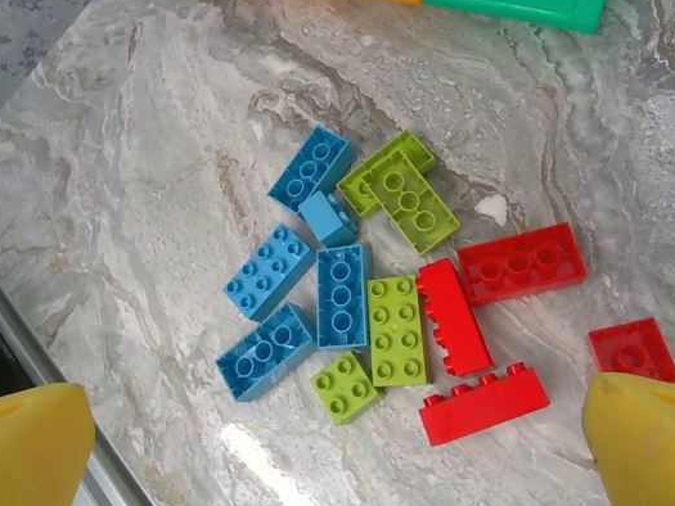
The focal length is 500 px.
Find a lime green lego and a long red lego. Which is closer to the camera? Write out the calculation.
Lime green lego: at (343, 385), depth ≈ 29.8 cm
Long red lego: at (512, 397), depth ≈ 25.2 cm
Depths: 25.2 < 29.8
Answer: long red lego
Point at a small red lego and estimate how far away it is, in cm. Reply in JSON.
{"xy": [631, 347], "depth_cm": 24.9}
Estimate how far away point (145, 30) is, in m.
0.52
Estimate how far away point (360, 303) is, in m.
0.32
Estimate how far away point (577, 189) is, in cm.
30.8
